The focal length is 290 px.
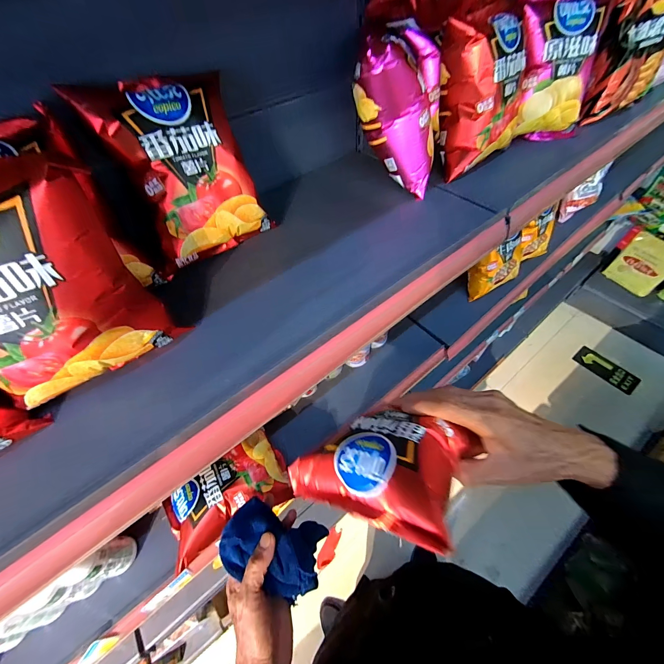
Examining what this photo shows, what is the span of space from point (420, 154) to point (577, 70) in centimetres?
29.1

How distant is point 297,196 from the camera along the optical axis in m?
0.461

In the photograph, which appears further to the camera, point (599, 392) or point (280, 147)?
point (599, 392)

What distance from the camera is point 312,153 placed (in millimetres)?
465

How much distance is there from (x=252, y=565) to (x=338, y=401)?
323mm

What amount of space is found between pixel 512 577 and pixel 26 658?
4.794ft

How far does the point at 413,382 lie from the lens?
2.114 ft

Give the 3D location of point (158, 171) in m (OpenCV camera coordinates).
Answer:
(-0.174, -0.161, 0.289)

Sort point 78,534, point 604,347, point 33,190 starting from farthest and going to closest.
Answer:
1. point 604,347
2. point 78,534
3. point 33,190

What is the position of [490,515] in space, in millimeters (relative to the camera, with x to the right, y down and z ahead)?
(662, 767, 1198)

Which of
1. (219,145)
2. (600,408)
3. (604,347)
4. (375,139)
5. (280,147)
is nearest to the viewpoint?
(219,145)

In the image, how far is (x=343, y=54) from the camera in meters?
0.415

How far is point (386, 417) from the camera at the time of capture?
295mm

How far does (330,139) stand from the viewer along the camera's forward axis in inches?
18.15

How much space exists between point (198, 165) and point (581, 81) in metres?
0.585

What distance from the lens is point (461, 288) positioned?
2.465 ft

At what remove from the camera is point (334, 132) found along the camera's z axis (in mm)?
458

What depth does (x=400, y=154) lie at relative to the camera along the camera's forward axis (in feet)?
1.346

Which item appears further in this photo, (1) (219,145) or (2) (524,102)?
(2) (524,102)

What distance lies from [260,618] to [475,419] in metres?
0.313

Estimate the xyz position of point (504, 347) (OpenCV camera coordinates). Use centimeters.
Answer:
(92.0, 8.4, 153.0)

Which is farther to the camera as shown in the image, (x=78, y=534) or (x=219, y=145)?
(x=219, y=145)

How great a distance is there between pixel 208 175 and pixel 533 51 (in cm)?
51.7
